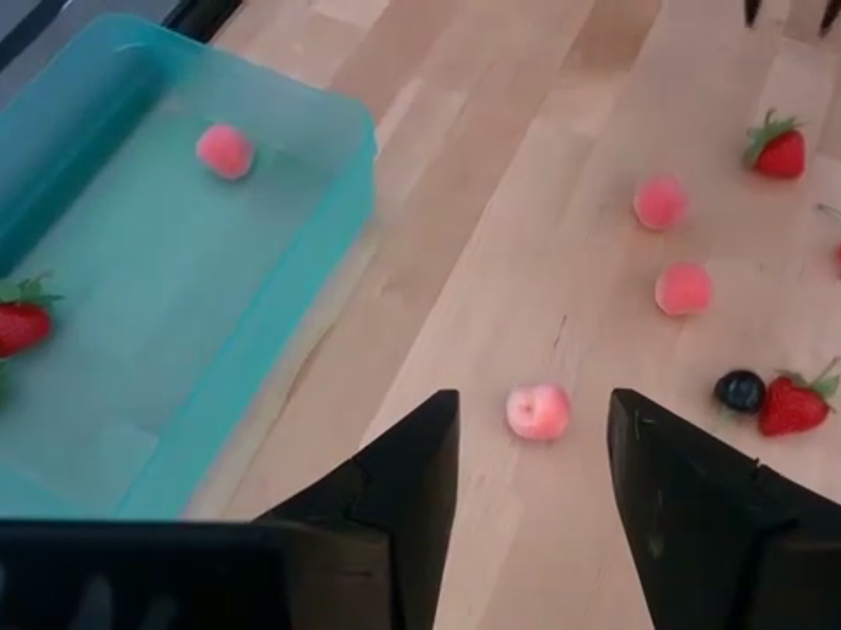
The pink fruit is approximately 1.3 in in width.
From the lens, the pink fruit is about 11.5 in away.
